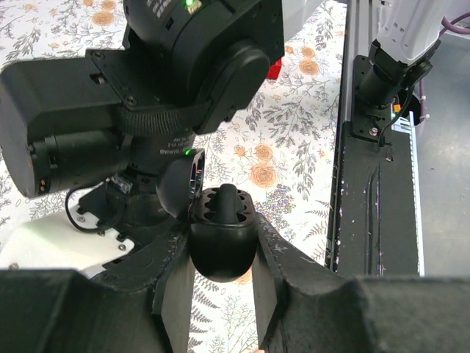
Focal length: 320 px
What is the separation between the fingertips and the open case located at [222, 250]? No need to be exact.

Approx. 5 centimetres.

